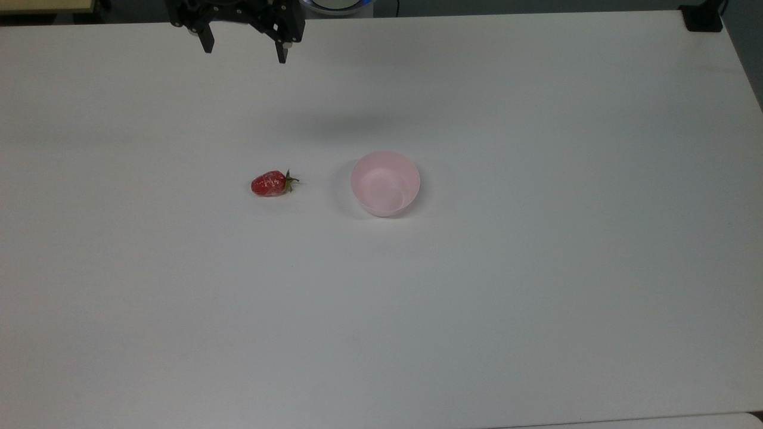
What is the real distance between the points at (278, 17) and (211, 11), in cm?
7.4
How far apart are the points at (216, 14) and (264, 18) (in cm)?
5.4
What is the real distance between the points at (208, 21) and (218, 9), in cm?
2.8
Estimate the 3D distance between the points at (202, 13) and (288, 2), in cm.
10.0
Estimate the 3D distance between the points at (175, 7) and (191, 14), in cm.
2.9
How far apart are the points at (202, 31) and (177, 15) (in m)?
0.03
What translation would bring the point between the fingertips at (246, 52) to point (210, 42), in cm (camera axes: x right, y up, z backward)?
-4.2, 0.9, 0.8
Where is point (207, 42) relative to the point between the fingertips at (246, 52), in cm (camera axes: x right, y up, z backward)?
-4.3, 0.6, 1.7
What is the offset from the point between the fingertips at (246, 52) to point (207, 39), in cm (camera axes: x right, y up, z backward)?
-4.3, 1.1, 1.5
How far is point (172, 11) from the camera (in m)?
0.59
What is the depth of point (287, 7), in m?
0.56
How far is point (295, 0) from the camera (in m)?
0.58
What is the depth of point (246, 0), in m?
0.56
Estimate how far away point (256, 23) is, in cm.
58.5
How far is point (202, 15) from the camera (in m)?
0.58
